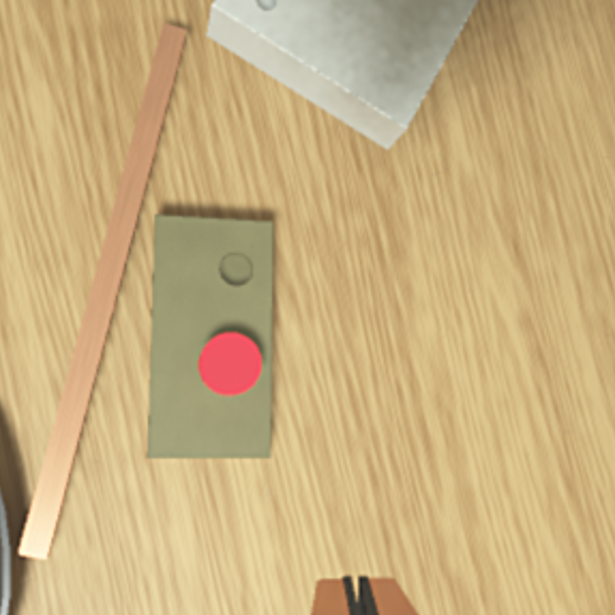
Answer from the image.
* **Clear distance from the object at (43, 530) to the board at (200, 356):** 0.8 centimeters
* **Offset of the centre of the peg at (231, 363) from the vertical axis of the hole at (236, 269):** 4.6 centimeters
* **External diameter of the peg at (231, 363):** 2.8 centimeters
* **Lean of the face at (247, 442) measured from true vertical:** 90°
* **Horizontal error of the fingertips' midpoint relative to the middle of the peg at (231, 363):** 5.0 centimeters
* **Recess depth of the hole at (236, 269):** 0.5 centimeters
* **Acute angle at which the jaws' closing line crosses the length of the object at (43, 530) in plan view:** 76°
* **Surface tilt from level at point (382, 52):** 0°
